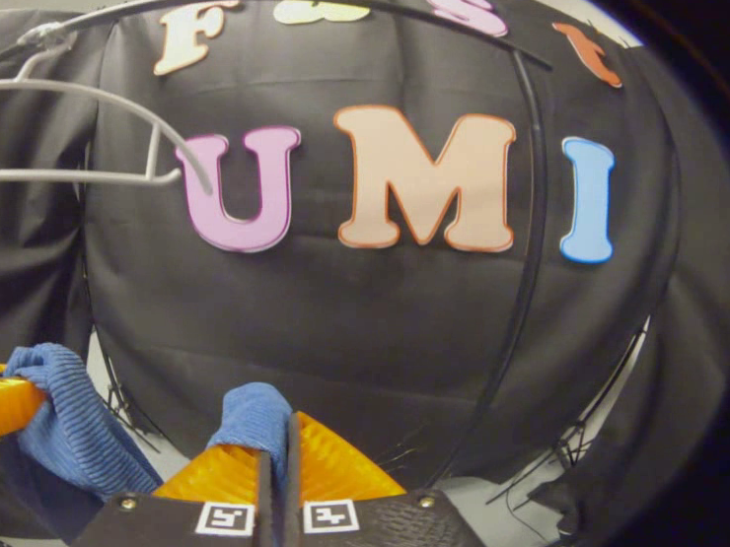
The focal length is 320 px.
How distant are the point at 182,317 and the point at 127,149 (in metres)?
0.519

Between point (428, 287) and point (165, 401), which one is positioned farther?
point (165, 401)

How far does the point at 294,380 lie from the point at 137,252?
0.525 m

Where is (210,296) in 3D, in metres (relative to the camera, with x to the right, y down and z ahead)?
(-0.338, 0.056, 0.632)

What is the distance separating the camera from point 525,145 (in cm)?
52.9

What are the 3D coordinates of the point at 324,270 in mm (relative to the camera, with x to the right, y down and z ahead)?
(-79, -7, 611)

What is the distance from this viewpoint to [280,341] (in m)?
0.651

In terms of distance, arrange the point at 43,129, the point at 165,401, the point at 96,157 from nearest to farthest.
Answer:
1. the point at 43,129
2. the point at 96,157
3. the point at 165,401

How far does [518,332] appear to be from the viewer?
62.9 centimetres

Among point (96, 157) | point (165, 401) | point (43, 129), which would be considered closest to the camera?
point (43, 129)

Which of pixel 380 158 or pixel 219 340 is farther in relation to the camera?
pixel 219 340

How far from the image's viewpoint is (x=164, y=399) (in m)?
0.722

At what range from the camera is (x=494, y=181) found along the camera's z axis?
0.546 m

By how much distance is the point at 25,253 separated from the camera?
15.28 inches

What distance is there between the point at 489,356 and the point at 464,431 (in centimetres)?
26.7

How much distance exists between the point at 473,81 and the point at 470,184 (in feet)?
0.850

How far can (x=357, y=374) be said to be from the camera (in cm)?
66.4

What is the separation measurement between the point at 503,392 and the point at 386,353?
33.6 centimetres

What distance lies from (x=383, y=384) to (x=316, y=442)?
0.603m

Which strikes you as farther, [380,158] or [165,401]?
[165,401]

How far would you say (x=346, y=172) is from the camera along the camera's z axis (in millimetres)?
561

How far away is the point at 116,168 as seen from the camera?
57.3cm

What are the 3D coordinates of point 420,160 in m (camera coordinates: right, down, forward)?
(0.113, -0.232, 0.541)
